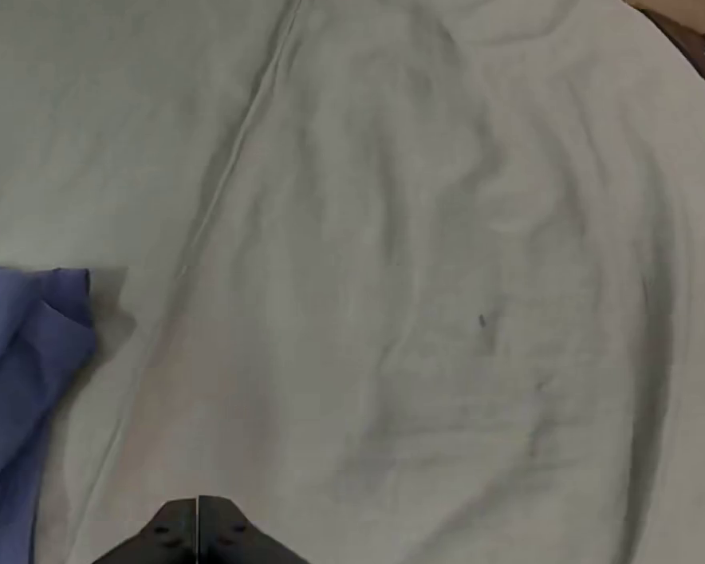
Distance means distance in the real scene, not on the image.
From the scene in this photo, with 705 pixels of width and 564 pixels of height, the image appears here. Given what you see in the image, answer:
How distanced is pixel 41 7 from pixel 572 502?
0.549 meters

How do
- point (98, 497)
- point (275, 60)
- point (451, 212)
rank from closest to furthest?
point (98, 497), point (451, 212), point (275, 60)

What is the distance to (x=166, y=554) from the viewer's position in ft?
0.233

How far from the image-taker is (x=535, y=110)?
28.4 cm

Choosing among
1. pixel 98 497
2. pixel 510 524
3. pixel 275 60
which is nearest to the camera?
pixel 98 497

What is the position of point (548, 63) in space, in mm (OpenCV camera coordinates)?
(164, -165, 320)

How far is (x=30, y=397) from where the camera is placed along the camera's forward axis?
15.0 centimetres

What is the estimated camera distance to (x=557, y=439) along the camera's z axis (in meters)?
0.182

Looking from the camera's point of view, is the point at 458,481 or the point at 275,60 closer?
the point at 458,481

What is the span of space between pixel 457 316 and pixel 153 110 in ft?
0.677

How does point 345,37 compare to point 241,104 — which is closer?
point 241,104

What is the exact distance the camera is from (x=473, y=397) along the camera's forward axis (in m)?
0.186

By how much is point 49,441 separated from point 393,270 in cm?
16.9

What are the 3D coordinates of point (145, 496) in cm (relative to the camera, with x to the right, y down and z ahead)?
(-7.5, 8.3, 14.7)

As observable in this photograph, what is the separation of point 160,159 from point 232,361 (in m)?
0.124

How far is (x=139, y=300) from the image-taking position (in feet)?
0.604

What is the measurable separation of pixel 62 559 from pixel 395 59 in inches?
13.28

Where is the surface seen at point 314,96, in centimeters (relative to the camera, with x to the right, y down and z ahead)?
(-1.7, -11.1, 26.1)

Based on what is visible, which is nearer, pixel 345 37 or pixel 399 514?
pixel 399 514

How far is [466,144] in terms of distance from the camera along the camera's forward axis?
0.840 feet

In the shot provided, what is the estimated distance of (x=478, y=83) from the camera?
0.289m

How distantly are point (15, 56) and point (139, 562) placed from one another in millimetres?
401

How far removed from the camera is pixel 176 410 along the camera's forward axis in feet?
0.541
